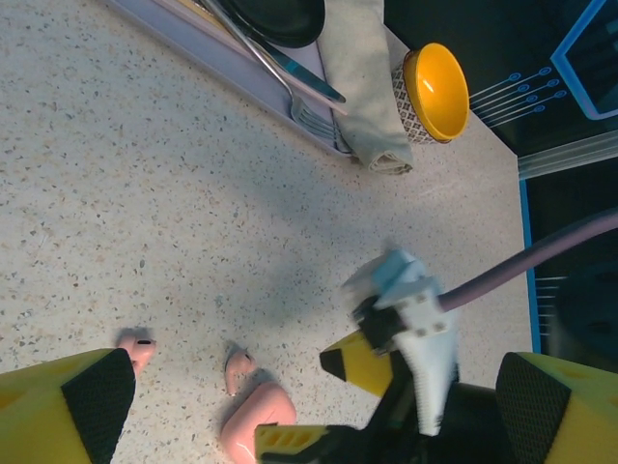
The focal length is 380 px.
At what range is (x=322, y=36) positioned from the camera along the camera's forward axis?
40.8cm

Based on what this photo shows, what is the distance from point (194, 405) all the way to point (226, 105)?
0.783 feet

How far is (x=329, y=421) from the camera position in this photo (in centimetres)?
34.0

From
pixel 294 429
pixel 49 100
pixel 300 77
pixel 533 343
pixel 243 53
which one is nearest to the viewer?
pixel 294 429

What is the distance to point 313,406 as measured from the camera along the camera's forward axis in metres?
0.331

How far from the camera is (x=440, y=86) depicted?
1.563 ft

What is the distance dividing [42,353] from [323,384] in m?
0.222

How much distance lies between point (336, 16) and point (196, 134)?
23.0 cm

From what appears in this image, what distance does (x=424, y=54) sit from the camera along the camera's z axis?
43.7cm

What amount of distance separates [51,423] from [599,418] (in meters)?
0.097

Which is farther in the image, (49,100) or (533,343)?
(533,343)

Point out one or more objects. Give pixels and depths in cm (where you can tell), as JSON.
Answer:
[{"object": "case", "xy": [253, 420]}, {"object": "folded napkin", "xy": [362, 87], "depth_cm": 42.3}]

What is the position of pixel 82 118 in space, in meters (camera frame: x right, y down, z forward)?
(-0.149, -0.074, 0.245)

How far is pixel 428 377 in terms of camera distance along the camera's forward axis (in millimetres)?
181

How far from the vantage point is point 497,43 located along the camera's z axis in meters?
0.552

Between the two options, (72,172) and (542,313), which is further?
(542,313)

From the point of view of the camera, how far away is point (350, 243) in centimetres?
40.0

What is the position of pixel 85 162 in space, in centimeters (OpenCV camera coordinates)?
(-14.5, -4.4, 24.2)
